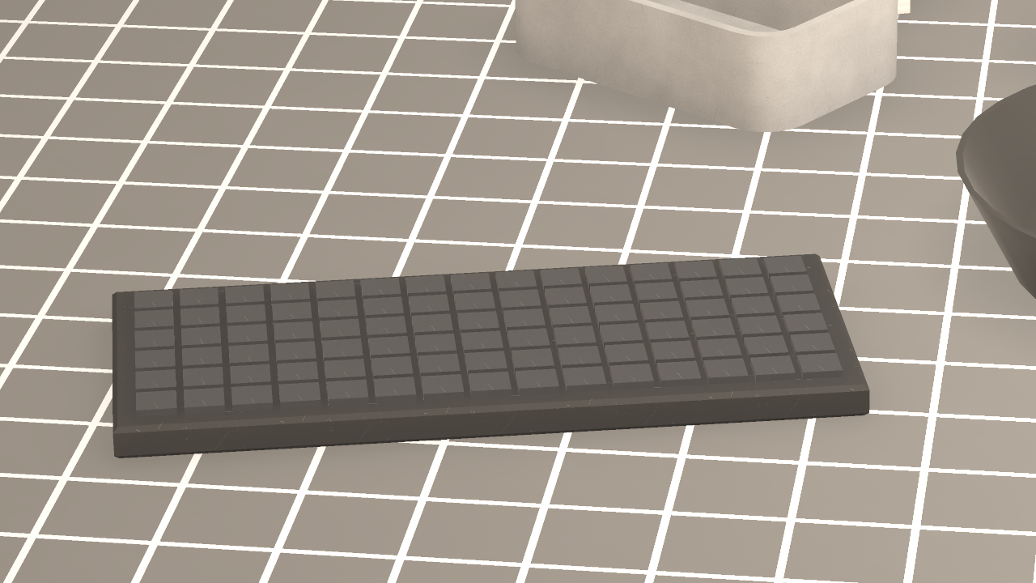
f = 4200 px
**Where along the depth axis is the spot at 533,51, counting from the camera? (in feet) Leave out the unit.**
6.6

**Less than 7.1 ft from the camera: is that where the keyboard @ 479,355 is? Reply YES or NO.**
YES

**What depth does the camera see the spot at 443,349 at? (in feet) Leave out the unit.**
5.6

